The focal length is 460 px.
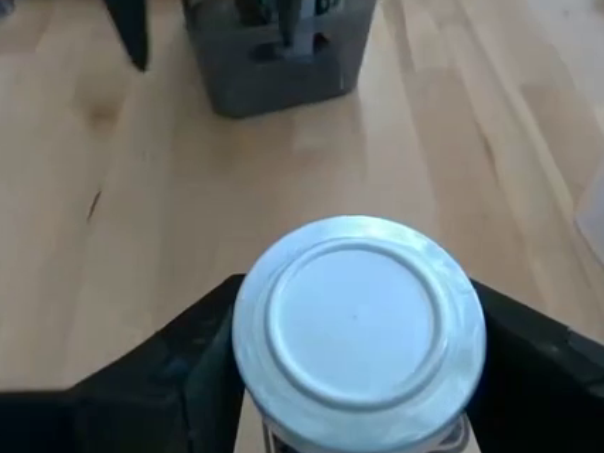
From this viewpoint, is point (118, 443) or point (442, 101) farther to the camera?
point (442, 101)

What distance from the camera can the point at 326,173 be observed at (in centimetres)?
33.5

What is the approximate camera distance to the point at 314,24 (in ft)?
1.03

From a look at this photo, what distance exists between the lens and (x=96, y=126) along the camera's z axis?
36.9cm

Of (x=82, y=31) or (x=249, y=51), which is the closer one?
(x=249, y=51)

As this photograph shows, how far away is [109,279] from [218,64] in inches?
6.33

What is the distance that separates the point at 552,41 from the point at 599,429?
1.454 ft

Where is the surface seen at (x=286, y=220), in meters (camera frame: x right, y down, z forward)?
(-0.010, -0.004, 0.314)

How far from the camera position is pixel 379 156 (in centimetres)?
34.2

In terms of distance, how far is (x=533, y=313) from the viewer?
0.267ft

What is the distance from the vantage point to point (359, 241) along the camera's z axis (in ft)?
0.29

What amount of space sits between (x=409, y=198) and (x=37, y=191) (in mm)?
267

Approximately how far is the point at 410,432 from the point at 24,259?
0.30 m

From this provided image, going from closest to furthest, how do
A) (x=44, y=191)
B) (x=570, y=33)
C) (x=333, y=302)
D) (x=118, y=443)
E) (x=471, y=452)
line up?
1. (x=118, y=443)
2. (x=333, y=302)
3. (x=471, y=452)
4. (x=44, y=191)
5. (x=570, y=33)

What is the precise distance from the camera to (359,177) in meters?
0.33

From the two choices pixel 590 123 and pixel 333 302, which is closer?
pixel 333 302

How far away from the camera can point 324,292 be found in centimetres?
8.5

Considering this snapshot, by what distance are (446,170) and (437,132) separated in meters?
0.04

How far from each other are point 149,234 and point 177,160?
65 mm

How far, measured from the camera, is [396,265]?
87mm

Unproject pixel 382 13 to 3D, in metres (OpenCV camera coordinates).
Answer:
(0.077, -0.204, 0.439)

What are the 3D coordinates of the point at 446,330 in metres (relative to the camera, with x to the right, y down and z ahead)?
(0.025, 0.018, 0.079)

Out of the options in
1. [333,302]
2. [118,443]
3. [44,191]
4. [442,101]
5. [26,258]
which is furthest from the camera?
[442,101]
